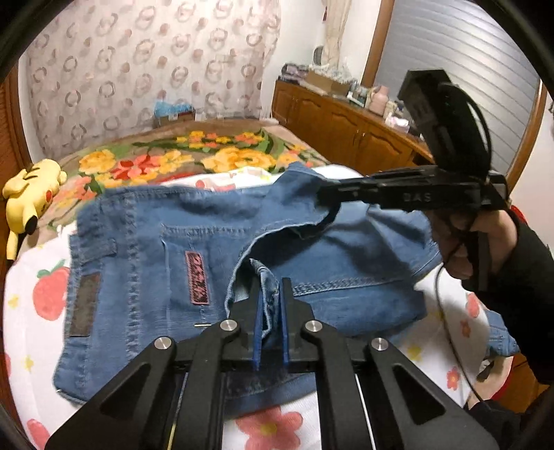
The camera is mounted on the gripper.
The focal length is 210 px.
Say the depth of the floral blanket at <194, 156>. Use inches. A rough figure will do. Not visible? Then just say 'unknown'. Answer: Approx. 31 inches
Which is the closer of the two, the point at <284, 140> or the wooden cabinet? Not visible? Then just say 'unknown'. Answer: The point at <284, 140>
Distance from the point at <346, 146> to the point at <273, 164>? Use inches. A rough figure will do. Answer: Approx. 31 inches
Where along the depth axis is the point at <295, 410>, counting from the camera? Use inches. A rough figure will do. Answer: Approx. 5 inches
